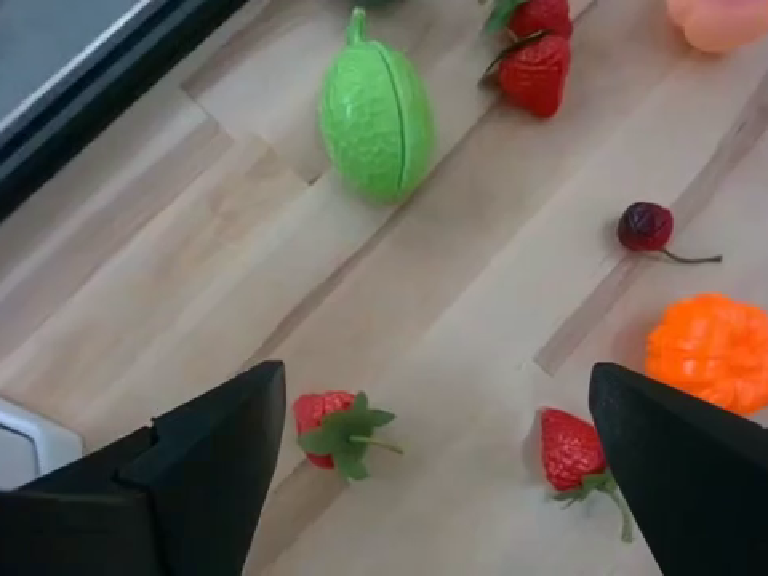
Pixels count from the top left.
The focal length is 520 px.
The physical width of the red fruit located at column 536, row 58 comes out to 3 centimeters.
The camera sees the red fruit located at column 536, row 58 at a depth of 23 centimeters.
